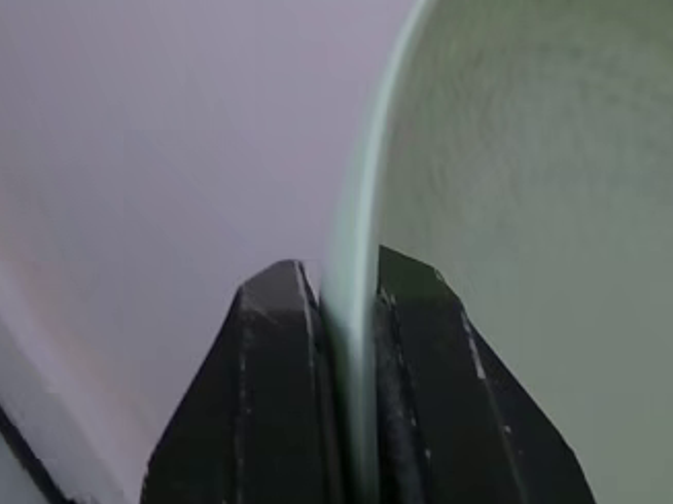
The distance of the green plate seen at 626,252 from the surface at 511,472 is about 114 mm.
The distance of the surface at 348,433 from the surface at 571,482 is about 19 mm.
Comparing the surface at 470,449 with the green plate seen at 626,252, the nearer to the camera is the surface at 470,449.
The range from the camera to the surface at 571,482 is 67 mm.
